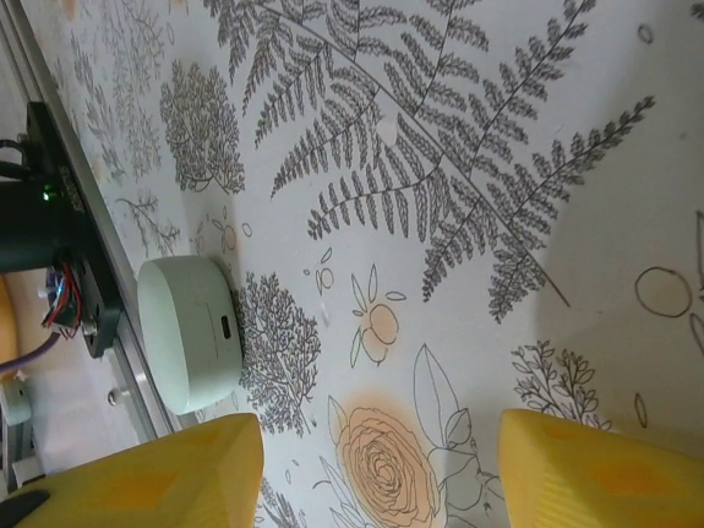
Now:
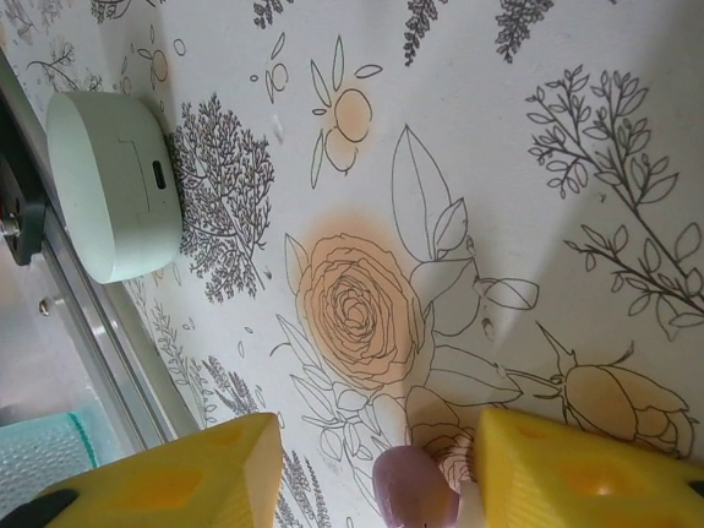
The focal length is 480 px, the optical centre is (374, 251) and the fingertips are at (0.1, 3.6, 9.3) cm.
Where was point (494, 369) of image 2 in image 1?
out of view
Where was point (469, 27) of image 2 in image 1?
[469, 289]
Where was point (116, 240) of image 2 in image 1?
[191, 383]
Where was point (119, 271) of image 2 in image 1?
[191, 405]
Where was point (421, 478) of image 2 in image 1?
out of view
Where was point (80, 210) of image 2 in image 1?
[162, 356]
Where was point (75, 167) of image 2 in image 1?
[161, 325]
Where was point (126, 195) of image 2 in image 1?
[200, 348]
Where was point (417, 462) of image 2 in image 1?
out of view
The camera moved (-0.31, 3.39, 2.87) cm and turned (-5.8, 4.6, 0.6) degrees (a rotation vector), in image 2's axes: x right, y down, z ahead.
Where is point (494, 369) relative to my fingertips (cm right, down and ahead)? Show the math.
Same point in image 1: out of view, so can't triangulate
Estimated depth: about 8.9 cm
Right of the camera = (x - centre x) * depth / focal length = (494 - 374) * 8.9 / 480 = 2.2 cm
Down from the camera = (y - centre y) * depth / focal length = (369 - 251) * 8.9 / 480 = 2.2 cm
Offset = (right, down, depth) - fingertips = (2.2, 2.2, 8.9) - (0.1, 3.6, 9.3) = (2.1, -1.4, -0.4) cm
Between the fingers? maybe
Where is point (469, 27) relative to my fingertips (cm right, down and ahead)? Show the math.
Same point in image 1: (469, 289)
Lens distortion: small
With the camera's turn undone = (469, 289) rotated by (5.8, -4.6, -0.6) degrees = (429, 239)
Shift in y = 239 - 27 = 212 px
Pixels from centre = 239 - 251 = -12 px
Depth = (focal length * move down - pixels from centre * move ahead) / shift = (480 * 3.39 - (-12) * 2.87) / 212 = (1627.2 - (-34.44)) / 212 = 1661.64 / 212 = 7.8 cm
Right of the camera = (x - centre x) * depth / focal length = (469 - 374) * 7.8 / 480 = 1.5 cm
Down from the camera = (y - centre y) * depth / focal length = (27 - 251) * 7.8 / 480 = -3.6 cm
Offset = (right, down, depth) - fingertips = (1.5, -3.6, 7.8) - (0.1, 3.6, 9.3) = (1.4, -7.2, -1.5) cm
Between the fingers? no
